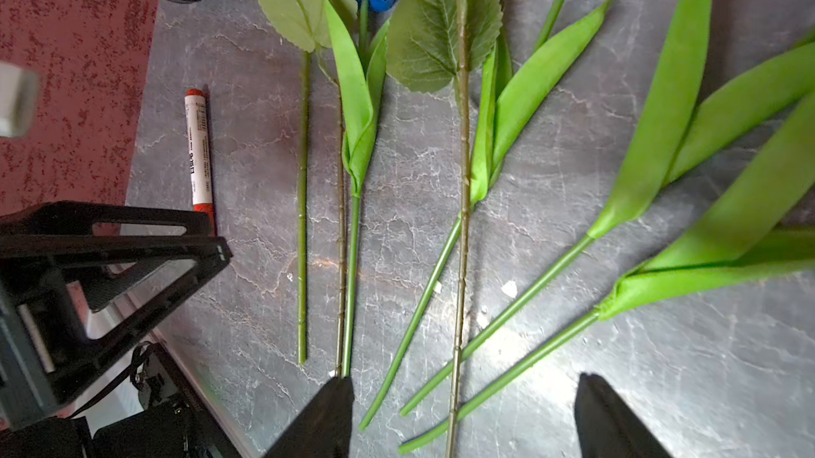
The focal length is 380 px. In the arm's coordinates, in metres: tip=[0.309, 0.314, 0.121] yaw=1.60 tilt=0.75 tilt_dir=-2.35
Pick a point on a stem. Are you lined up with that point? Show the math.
Stem: pixel (575, 329)
Spot straight below the gripper: (577, 307)
Error right in the picture ≈ 0.000 m
Error up in the picture ≈ -0.008 m
Picture right, in the arm's axes = (cos(yaw), sin(yaw)) = (cos(1.60), sin(1.60)) = (-0.029, 1.000)
Picture up, in the arm's axes = (-sin(yaw), cos(yaw)) = (-1.000, -0.029)
Move = error right × picture right + error up × picture up = 0.000 × (-0.029, 1.000) + (-0.008) × (-1.000, -0.029) = (0.008, 0.000) m
Target = tip + move = (0.309, 0.314) + (0.008, 0.000) = (0.317, 0.314) m
Distance to move = √(0.008² + 0.000²) = 0.008 m
Lined up (within 0.02 m)? 0.008 < 0.02, so yes
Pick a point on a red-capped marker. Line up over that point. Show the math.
Red-capped marker: pixel (193, 98)
Spot straight below the gripper: (577, 307)
Error right in the picture ≈ -0.358 m
Error up in the picture ≈ 0.143 m
Picture right, in the arm's axes = (cos(yaw), sin(yaw)) = (cos(1.60), sin(1.60)) = (-0.029, 1.000)
Picture up, in the arm's axes = (-sin(yaw), cos(yaw)) = (-1.000, -0.029)
Move = error right × picture right + error up × picture up = -0.358 × (-0.029, 1.000) + 0.143 × (-1.000, -0.029) = (-0.133, -0.362) m
Target = tip + move = (0.309, 0.314) + (-0.133, -0.362) = (0.176, -0.048) m
Distance to move = √((-0.133)² + (-0.362)²) = 0.386 m
Lined up before moving (within 0.02 m)? 0.386 ≥ 0.02, so no
